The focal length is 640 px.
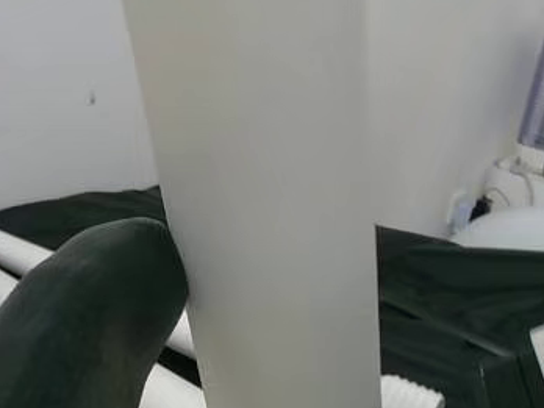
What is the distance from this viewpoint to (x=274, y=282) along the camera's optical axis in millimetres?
89

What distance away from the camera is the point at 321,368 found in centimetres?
9.4

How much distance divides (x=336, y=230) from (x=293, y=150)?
0.046 feet

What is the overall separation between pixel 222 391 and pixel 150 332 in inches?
0.99

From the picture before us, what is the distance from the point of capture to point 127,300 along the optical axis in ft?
0.258

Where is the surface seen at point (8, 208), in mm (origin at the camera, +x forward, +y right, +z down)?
(657, -264, 5)

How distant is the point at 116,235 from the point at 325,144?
1.20 inches

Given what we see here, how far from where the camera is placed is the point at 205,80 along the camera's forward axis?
8.0 centimetres

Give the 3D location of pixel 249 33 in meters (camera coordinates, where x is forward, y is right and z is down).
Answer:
(0.076, -0.003, -0.020)

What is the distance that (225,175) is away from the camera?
0.276 feet

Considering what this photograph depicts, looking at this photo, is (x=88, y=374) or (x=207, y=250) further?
(x=207, y=250)

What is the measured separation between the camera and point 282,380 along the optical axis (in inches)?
3.73

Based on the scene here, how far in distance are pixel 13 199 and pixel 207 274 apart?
62.0cm

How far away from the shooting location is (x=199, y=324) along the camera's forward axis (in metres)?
0.099

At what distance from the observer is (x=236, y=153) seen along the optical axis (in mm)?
82

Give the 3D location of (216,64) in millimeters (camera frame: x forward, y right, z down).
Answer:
(79, -7, -17)

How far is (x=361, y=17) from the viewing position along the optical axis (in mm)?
84
